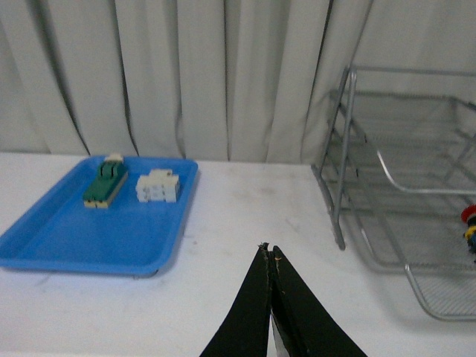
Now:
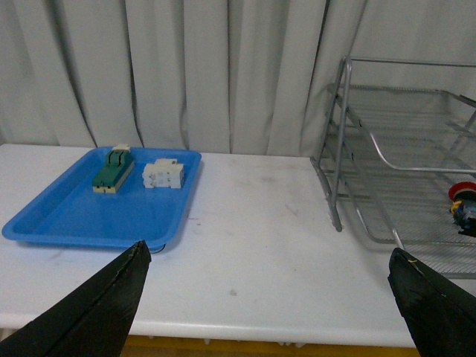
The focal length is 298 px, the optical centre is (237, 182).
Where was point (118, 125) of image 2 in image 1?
[111, 132]
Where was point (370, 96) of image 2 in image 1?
[374, 103]
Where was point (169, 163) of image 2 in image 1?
[164, 175]
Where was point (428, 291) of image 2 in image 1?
on the gripper
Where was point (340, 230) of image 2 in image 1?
[343, 248]
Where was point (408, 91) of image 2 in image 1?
[415, 97]
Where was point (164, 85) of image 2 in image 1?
[158, 92]
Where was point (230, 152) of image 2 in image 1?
[228, 159]
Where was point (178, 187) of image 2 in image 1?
[174, 200]
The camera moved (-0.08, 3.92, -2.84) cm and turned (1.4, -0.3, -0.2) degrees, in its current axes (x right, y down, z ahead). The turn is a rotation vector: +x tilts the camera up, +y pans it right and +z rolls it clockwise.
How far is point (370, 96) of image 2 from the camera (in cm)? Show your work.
In image 1: (374, 103)
Lens distortion: small
Without the rotation = (374, 103) rotated by (-1.4, 0.3, 0.2) degrees = (375, 111)
Disparity in y = 111 - 96 = 15 px
Pixels from centre = 111 - 182 = -71 px
Depth = (focal length * move down - pixels from centre * move ahead) / disparity = (298 * 3.92 - (-71) * (-2.84)) / 15 = (1168.16 - 201.64) / 15 = 966.52 / 15 = 64.4 cm
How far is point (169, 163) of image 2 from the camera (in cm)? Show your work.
In image 1: (164, 175)
Lens distortion: small
Without the rotation = (164, 175) rotated by (-1.4, 0.3, 0.2) degrees = (166, 182)
Disparity in y = 182 - 163 = 19 px
Pixels from centre = 182 - 182 = 0 px
Depth = (focal length * move down - pixels from centre * move ahead) / disparity = (298 * 3.92 - 0 * (-2.84)) / 19 = (1168.16 - 0) / 19 = 1168.16 / 19 = 61.5 cm
